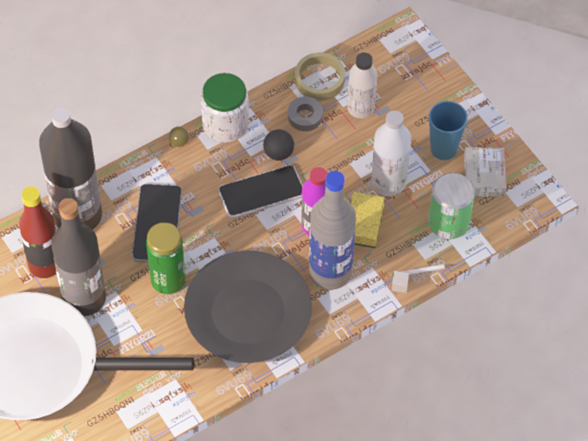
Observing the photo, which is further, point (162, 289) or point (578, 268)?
point (578, 268)

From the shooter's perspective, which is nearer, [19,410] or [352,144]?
[19,410]

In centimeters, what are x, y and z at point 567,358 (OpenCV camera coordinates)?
(58.4, 29.5, 408.8)

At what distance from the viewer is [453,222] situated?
10.910ft

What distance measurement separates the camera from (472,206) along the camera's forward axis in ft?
10.920

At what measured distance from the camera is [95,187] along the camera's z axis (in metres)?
3.295

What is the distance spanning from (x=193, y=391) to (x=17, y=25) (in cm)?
159.0

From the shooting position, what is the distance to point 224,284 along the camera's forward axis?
3.320m

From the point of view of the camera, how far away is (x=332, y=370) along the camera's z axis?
4.069 metres

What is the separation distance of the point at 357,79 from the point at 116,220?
498 mm

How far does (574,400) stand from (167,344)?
1131 millimetres

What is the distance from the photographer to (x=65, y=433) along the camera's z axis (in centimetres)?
317.8

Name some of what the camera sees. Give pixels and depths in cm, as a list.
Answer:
- bottle [37, 234]: 320.7 cm

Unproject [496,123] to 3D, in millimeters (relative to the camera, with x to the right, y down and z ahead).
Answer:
(371, -178, 3506)

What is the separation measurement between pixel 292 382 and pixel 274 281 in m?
0.770

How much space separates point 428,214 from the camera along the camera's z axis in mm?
3404

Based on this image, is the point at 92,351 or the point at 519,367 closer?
the point at 92,351

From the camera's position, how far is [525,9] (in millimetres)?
4556
